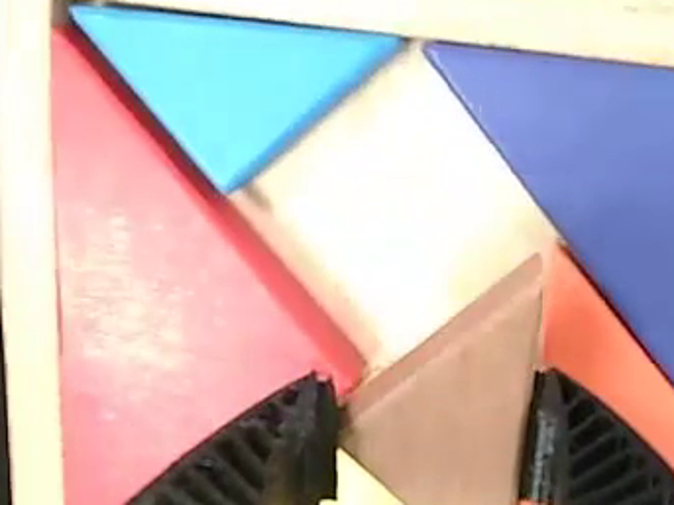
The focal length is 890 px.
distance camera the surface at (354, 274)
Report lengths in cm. 14.4
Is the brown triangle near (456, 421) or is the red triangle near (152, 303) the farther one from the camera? red triangle
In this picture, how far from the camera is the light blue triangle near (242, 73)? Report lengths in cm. 13.8
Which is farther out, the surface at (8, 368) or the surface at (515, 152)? surface at (8, 368)
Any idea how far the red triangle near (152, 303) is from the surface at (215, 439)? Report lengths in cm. 4.1
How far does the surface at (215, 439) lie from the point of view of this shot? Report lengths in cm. 11.4
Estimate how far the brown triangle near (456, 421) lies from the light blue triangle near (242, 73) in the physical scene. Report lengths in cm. 6.2
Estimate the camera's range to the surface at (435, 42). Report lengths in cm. 13.1
